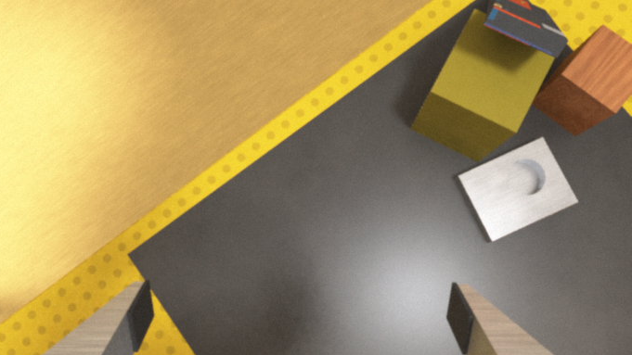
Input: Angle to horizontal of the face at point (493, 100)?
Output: 0°.
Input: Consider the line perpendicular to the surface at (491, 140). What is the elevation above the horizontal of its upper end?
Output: 0°.
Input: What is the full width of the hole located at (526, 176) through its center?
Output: 3.0 cm.
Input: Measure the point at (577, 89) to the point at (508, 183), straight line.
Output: 8.4 cm.
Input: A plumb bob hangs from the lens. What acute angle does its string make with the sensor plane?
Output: 78°.
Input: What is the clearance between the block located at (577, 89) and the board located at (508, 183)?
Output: 2.4 cm.
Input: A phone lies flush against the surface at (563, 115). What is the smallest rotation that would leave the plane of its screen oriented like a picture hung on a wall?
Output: 0°.
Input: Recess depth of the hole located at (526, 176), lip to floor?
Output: 1.2 cm.
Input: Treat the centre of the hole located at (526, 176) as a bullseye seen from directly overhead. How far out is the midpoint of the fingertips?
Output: 19.3 cm.
